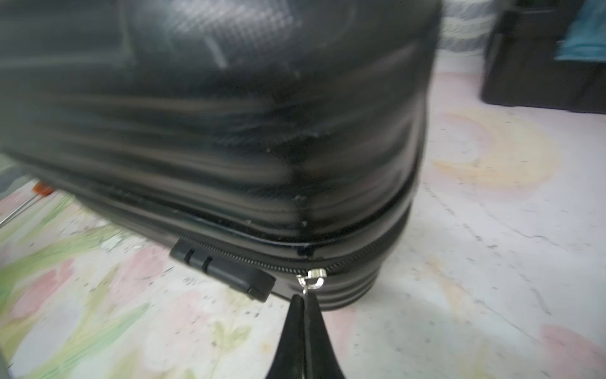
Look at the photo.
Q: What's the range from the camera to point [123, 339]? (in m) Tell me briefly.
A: I'd estimate 0.204 meters.
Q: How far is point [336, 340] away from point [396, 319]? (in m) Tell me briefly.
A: Roughly 0.052 meters.
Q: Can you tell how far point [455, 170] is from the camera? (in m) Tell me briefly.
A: The depth is 0.257 meters.
